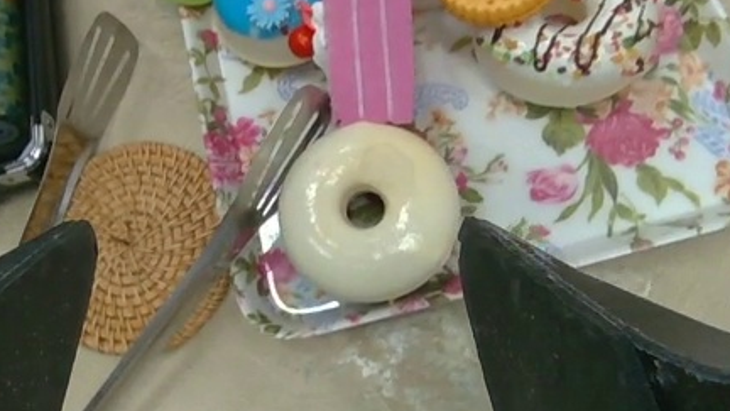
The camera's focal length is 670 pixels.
**so is the floral tray at (691,154) within 470 mm of the fingertips in a straight line or what? Answer yes or no.**
Yes

**Holding the camera still, in which sideways direction must the blue donut be moved to be centred in the image?**
Right

**If we drive the gripper forward 400 mm, do the fingertips go past the point where they'd be even with the blue donut? Answer yes or no.**
Yes

**In the image, to move the blue donut to the floral tray at (691,154), is the direction down or up?**
Down

